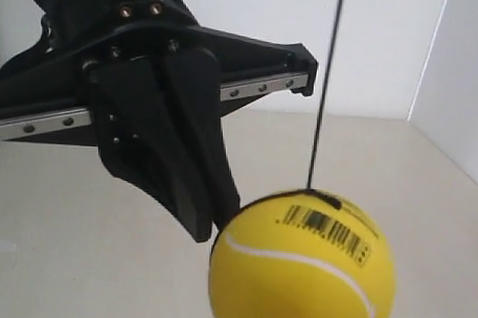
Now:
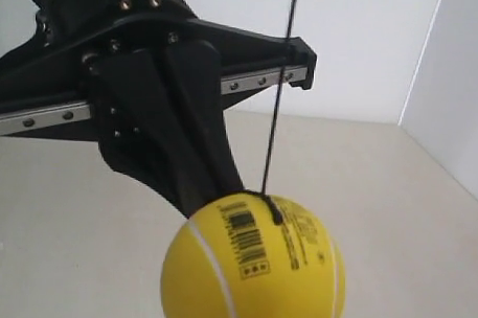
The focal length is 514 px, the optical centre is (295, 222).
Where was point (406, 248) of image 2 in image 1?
[417, 244]
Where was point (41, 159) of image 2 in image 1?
[51, 160]
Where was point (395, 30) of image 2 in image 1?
[403, 25]
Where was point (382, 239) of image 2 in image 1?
[392, 235]
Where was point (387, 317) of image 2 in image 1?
[399, 314]
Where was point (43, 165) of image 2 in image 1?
[53, 166]
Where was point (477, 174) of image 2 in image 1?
out of view
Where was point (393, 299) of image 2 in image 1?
[405, 296]
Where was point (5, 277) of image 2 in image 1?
[18, 278]
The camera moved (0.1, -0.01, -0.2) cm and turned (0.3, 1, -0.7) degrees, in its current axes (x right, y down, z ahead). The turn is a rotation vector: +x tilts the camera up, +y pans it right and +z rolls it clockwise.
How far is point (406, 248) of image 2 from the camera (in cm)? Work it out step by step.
Same point in image 1: (417, 244)
Lens distortion: small
With the camera's turn undone = (417, 244) rotated by (-0.3, -1, 0.7) degrees = (407, 248)
Disparity in x = 407 - 406 = 1 px, too small to triangulate
Estimated depth ≈ 60.9 cm
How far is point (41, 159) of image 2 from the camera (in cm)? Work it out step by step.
Same point in image 1: (51, 160)
Lens distortion: small
With the camera's turn undone = (51, 160) rotated by (-0.3, -1, 0.7) degrees = (41, 159)
Disparity in x = 41 - 41 = 0 px, too small to triangulate
Estimated depth ≈ 62.5 cm
